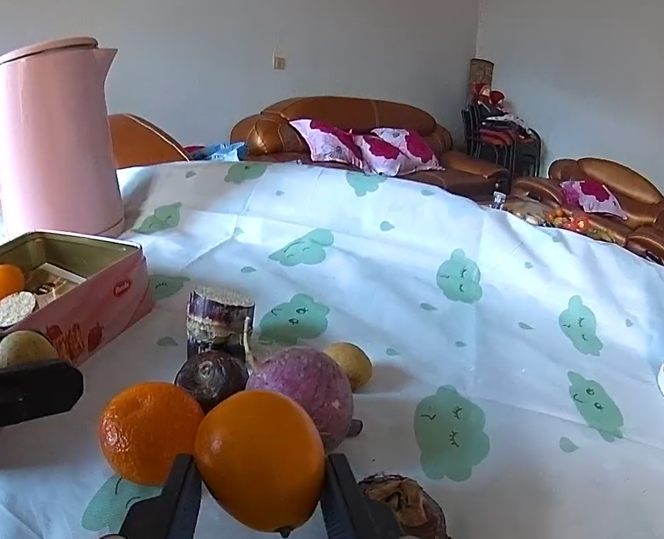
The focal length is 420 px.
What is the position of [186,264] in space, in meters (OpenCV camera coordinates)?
(-0.125, -0.007, 0.350)

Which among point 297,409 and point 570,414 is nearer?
point 297,409

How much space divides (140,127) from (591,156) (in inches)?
151.60

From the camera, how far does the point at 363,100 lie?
3.134 m

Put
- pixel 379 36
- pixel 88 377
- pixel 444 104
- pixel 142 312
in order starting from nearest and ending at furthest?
pixel 88 377, pixel 142 312, pixel 379 36, pixel 444 104

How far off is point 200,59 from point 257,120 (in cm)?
56.4

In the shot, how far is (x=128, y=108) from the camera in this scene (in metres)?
2.209

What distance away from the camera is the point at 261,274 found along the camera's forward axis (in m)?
0.344

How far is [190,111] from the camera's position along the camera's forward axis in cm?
248.2

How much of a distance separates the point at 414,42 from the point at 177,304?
3994 mm

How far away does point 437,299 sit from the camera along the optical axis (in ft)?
1.101

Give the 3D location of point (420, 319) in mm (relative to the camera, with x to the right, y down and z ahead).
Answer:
(65, 35, 304)

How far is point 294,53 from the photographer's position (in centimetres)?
281.2

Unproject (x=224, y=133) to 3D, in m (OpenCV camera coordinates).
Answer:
(-0.682, -0.940, 2.687)

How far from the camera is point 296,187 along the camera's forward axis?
441 millimetres

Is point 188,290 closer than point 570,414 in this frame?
No

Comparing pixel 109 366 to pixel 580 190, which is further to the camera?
pixel 580 190

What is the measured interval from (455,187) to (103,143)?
274.8 cm

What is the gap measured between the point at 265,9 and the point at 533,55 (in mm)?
2747

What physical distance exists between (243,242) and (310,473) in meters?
0.331

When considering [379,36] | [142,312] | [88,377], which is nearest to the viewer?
[88,377]

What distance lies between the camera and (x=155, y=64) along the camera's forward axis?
2.219 metres

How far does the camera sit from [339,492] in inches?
3.57
